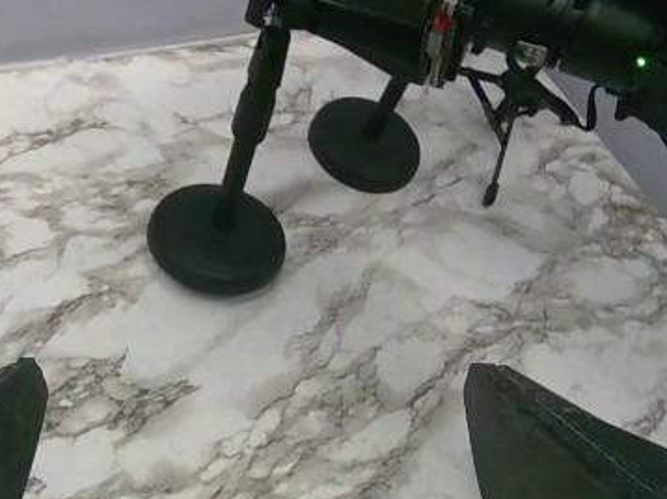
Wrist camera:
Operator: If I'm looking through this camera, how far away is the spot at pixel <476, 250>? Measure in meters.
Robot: 0.683 meters
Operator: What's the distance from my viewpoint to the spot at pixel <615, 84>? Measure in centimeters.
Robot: 42.1 centimeters
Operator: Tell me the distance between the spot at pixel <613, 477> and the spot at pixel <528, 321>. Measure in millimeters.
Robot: 586 millimeters
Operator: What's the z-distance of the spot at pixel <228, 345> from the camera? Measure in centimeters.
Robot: 54.0 centimeters
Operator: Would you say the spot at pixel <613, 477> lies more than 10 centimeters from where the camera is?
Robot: No
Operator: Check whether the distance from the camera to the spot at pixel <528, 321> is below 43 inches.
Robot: Yes
